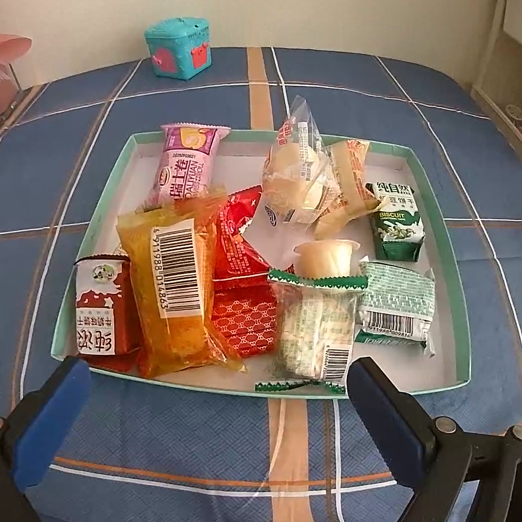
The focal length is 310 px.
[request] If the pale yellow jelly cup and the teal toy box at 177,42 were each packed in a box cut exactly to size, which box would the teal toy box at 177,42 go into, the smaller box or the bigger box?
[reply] the bigger box
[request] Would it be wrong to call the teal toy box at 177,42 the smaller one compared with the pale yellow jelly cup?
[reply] yes
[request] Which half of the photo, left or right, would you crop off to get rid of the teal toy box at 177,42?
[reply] left
